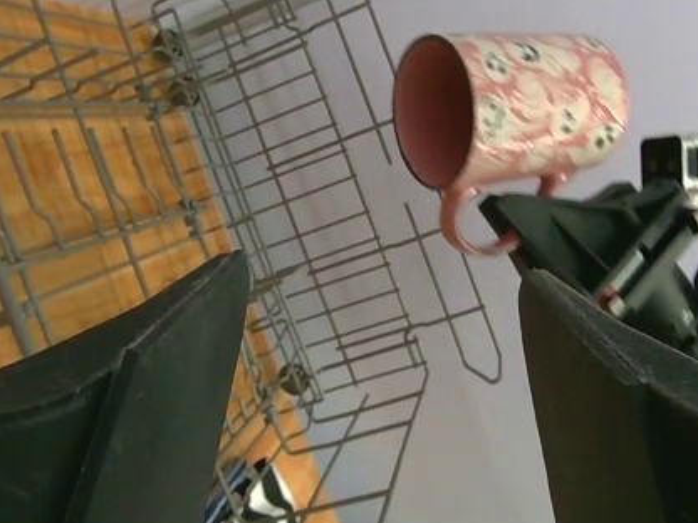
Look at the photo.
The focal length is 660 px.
Query: Moving your eyes upward from the bottom of the picture, which do you hit first: the handle or the pink cup?
Result: the handle
Query: If a scanner read this picture from top to bottom, which of the handle or the pink cup would get scanned last?
Result: the handle
